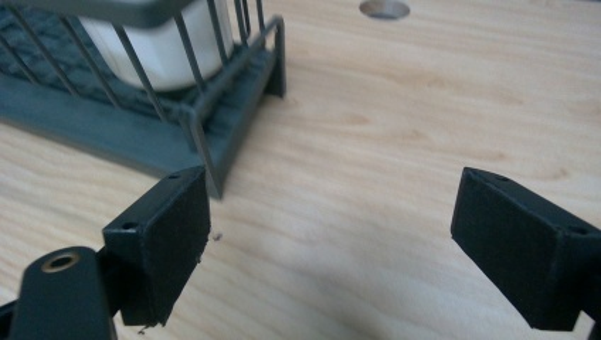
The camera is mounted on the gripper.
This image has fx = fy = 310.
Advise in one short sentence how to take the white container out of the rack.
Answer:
Grip it gently by its sides and lift it straight up so it clears the bars.
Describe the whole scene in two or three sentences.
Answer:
Two black gripper fingers reach in over a light wood-grain surface. At the upper left, a dark rack with thin bars holds a white, rounded container that is only partly in view. A round metallic-looking spot is visible on the surface near the top edge.
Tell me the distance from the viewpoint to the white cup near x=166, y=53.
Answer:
13.5 centimeters.
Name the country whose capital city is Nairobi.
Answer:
Kenya
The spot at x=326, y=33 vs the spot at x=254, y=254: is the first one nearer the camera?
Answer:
No.
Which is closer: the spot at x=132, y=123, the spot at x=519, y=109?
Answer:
The spot at x=132, y=123.
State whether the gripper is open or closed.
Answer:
The gripper is open.
